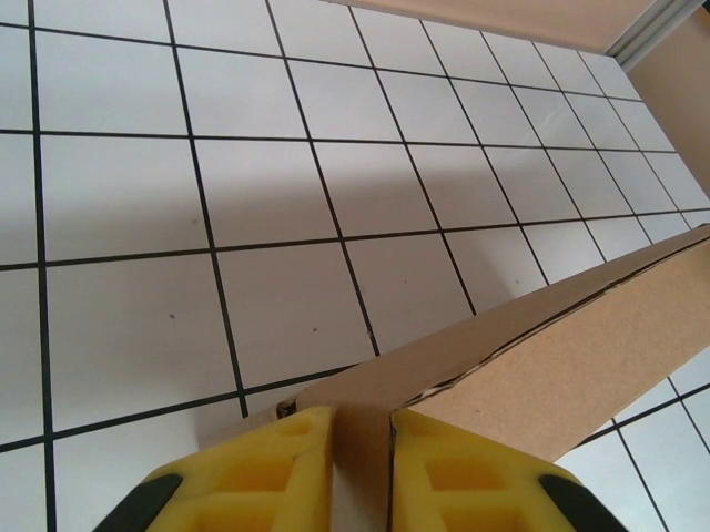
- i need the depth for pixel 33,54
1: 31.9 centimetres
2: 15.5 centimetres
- 1
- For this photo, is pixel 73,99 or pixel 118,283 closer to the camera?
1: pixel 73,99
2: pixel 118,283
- 2
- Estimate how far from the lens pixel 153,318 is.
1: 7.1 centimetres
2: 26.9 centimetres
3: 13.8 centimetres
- 2
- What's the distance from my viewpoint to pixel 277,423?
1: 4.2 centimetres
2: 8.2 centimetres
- 2
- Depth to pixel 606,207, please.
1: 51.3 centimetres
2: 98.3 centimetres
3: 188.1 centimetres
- 1
